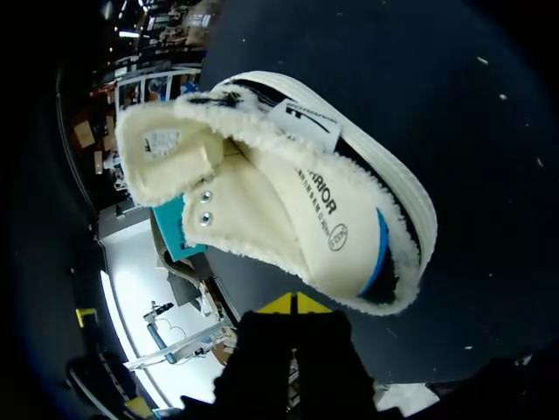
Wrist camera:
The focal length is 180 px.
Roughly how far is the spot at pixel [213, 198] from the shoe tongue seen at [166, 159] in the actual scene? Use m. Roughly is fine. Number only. 0.05
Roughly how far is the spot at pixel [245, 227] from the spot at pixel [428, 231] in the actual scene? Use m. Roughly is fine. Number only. 0.11
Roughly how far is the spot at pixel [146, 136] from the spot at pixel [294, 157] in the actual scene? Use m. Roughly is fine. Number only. 0.11
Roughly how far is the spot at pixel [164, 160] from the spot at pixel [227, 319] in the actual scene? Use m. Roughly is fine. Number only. 1.33
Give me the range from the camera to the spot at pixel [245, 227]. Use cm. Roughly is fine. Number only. 12
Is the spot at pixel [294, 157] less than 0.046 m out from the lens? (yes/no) No
